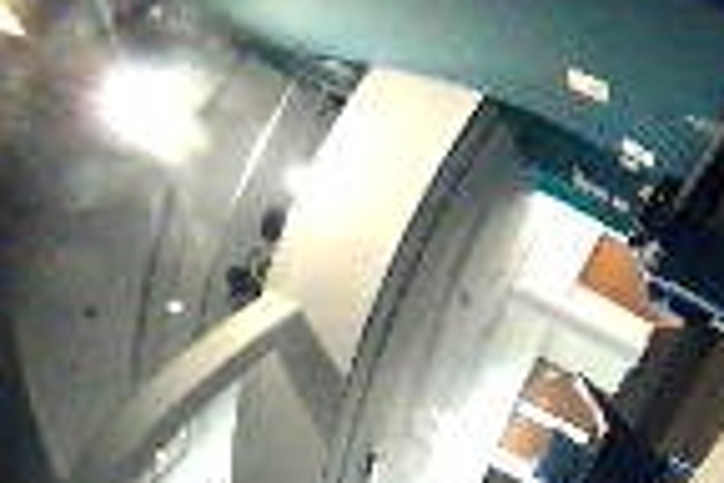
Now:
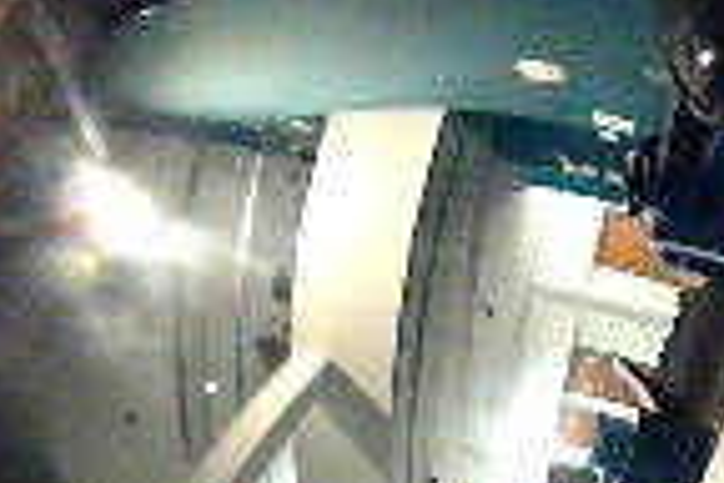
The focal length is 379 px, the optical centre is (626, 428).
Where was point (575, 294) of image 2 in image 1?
[552, 306]
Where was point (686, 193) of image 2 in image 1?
[684, 237]
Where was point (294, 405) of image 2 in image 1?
[252, 346]
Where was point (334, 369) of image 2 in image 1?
[300, 321]
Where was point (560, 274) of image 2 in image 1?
[542, 283]
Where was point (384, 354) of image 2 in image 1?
[355, 319]
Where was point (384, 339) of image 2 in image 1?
[359, 304]
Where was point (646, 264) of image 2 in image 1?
[627, 294]
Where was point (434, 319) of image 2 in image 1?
[412, 297]
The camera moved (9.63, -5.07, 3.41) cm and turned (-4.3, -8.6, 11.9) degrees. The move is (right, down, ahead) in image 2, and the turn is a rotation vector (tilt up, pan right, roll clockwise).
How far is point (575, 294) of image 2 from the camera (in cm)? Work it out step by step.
Same point in image 1: (552, 306)
Lens distortion: small
Without the rotation = (552, 306) rotated by (4.3, 8.6, -11.9) degrees = (582, 289)
Shift in x = 582 - 575 = 7 px, too small to triangulate
Depth ≈ 567.3 cm
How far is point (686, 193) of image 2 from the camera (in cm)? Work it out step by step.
Same point in image 1: (684, 237)
Lens distortion: too large to triangulate
Depth ≈ 221.3 cm
